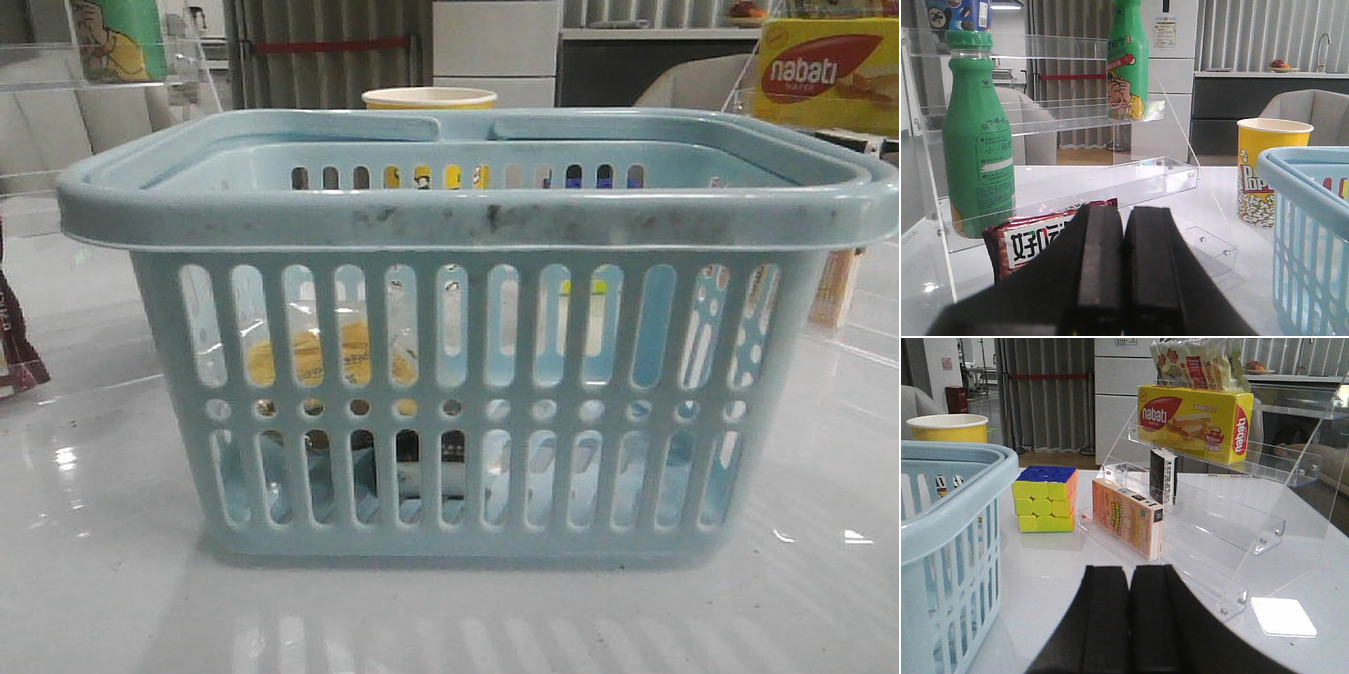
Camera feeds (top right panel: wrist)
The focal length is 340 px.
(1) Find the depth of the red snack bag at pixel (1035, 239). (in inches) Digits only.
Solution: 13.1
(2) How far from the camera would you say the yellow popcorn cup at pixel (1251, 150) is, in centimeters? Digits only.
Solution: 58.1
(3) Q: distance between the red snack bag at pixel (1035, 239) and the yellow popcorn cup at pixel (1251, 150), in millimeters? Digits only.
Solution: 399
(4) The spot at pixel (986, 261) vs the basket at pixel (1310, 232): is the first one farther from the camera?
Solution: yep
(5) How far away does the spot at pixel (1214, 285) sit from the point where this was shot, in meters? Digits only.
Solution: 0.076
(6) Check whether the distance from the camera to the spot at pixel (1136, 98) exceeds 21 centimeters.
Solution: yep
